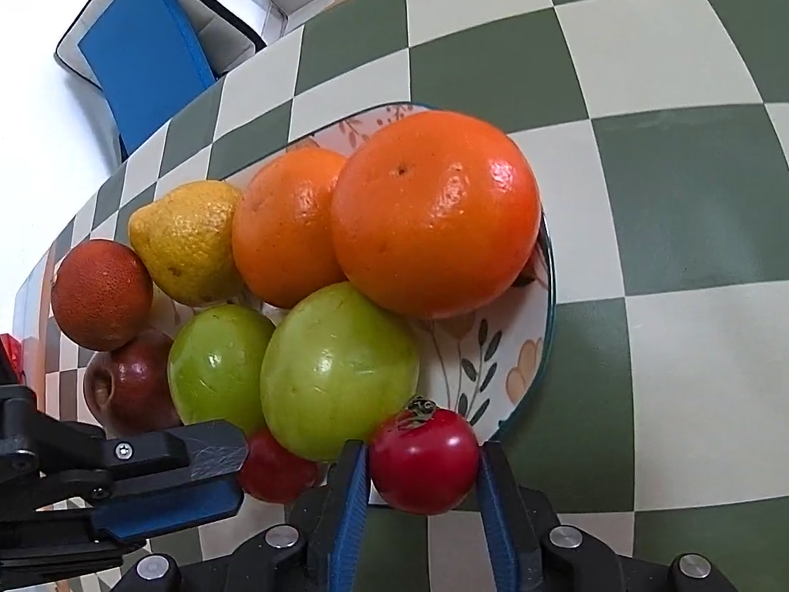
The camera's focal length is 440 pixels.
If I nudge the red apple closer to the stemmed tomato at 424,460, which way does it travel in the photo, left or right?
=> right
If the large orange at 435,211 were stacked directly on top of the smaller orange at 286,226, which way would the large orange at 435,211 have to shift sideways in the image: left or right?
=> left
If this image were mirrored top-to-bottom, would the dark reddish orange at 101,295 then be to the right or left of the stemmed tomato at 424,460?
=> left
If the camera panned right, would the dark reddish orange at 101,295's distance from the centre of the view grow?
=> yes
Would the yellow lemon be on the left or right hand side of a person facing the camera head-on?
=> right
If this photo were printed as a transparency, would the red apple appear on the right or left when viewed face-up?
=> left
